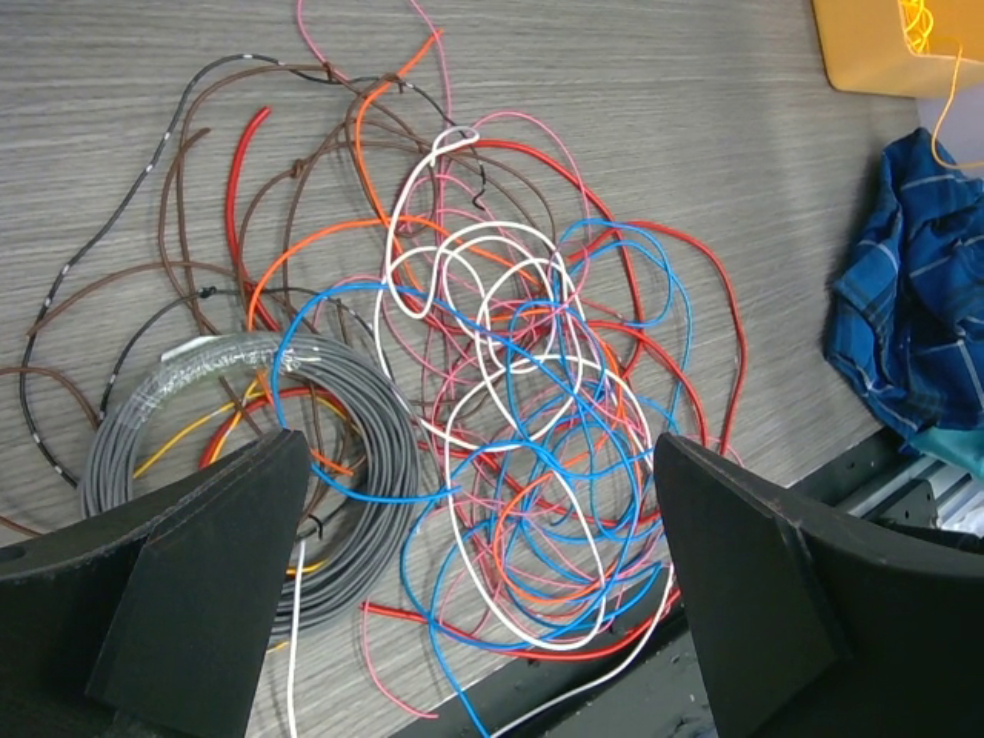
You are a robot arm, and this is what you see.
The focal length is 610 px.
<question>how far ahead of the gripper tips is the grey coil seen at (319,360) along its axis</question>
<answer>Around 2.8 in forward.</answer>
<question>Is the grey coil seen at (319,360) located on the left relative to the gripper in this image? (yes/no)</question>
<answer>Yes</answer>
